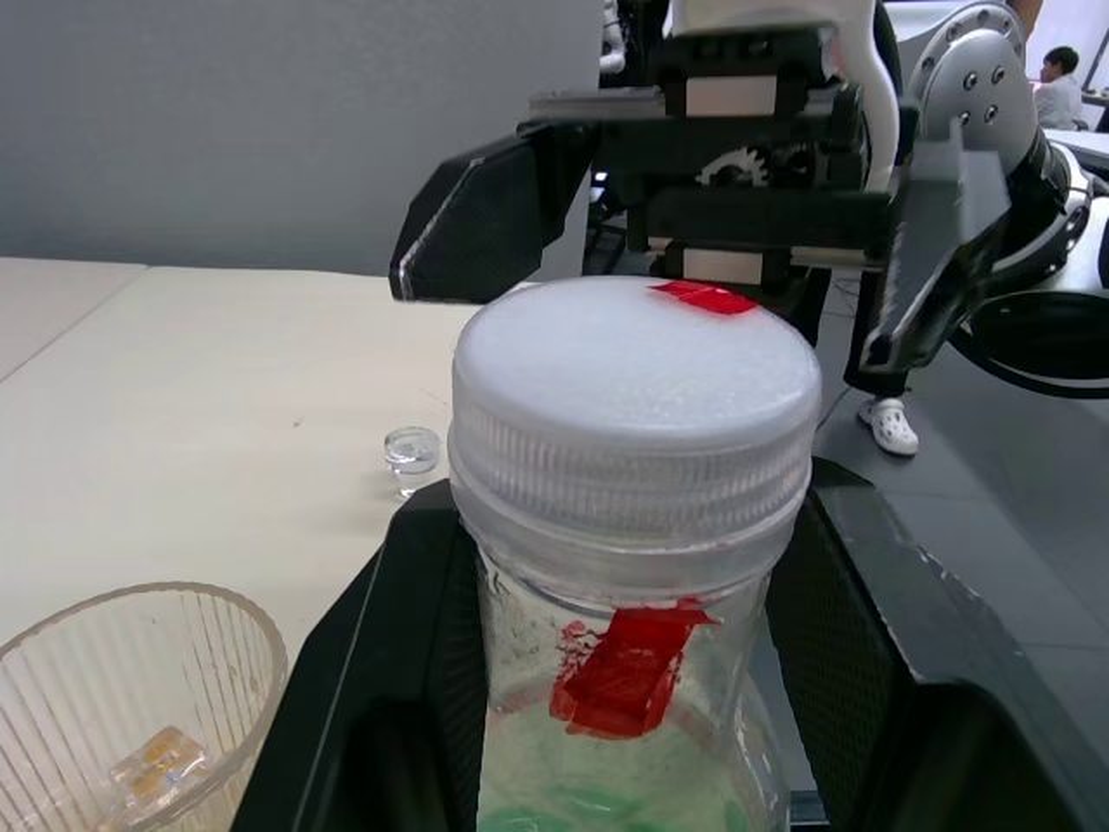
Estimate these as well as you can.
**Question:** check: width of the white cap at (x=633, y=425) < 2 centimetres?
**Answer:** nope

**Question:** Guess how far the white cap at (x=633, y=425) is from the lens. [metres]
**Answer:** Its depth is about 0.056 metres.

